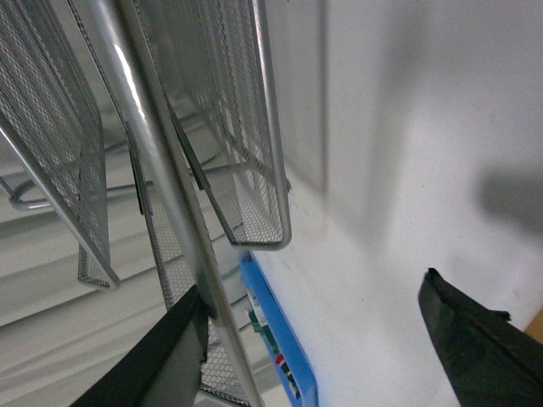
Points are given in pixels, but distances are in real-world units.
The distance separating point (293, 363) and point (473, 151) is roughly 52.7 cm.
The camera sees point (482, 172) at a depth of 11.9 cm.
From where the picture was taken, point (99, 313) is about 65.0 cm away.
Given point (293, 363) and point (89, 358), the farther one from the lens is point (89, 358).
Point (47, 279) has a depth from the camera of 56.0 cm.
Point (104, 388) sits 6.3 cm from the camera.
